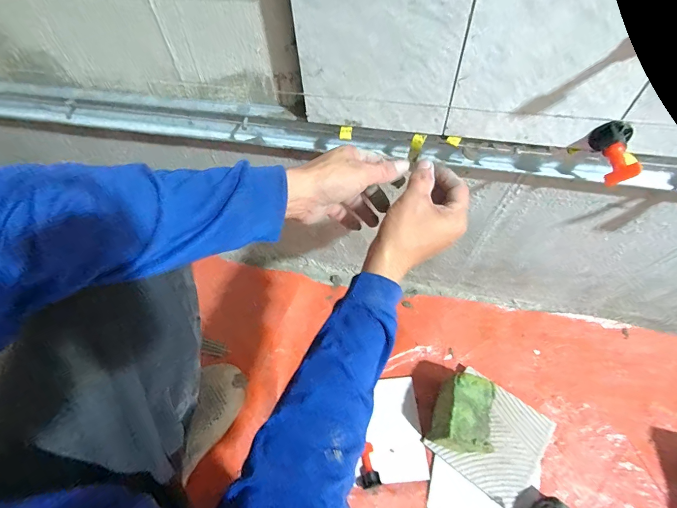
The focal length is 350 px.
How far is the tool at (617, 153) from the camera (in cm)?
30.8
